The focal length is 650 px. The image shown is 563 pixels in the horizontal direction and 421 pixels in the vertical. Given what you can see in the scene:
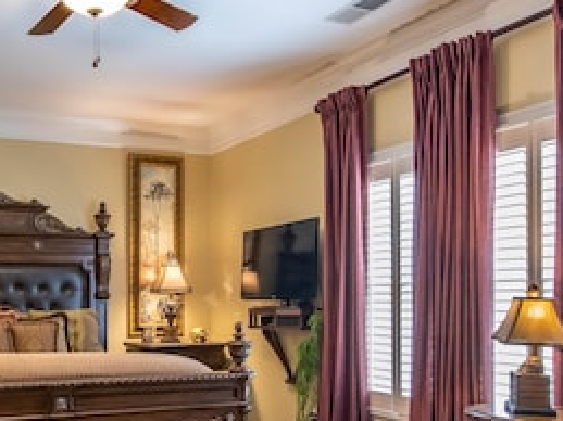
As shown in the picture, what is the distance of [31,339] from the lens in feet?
15.3

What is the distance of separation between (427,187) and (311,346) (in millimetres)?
1469

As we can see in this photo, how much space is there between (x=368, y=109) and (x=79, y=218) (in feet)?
9.01

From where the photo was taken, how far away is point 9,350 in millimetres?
4447

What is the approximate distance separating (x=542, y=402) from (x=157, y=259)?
3.95m

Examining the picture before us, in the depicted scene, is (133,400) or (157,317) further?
(157,317)

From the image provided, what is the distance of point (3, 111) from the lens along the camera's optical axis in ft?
18.3

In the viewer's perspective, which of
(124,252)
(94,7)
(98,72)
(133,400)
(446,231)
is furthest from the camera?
(124,252)

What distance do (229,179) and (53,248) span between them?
183 cm

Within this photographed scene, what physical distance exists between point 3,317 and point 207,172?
9.11 feet

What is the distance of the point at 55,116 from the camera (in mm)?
5850

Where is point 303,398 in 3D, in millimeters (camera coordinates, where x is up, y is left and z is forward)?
(-1425, -152, 4950)

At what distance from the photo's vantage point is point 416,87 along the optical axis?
4.39 m

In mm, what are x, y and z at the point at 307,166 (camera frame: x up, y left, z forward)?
(329, -161, 5382)

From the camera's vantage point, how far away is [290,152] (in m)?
5.60

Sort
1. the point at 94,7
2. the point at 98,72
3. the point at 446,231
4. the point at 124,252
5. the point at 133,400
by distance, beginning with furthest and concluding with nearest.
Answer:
the point at 124,252, the point at 98,72, the point at 446,231, the point at 133,400, the point at 94,7

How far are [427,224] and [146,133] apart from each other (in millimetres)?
3182

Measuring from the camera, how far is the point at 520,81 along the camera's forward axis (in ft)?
12.9

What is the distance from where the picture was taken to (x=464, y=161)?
4.04 m

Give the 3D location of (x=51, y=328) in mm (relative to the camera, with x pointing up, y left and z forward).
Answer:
(-929, 1822, 4870)

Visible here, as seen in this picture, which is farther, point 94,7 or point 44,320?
point 44,320

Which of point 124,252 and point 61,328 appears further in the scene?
point 124,252

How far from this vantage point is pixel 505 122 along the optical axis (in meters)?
3.98
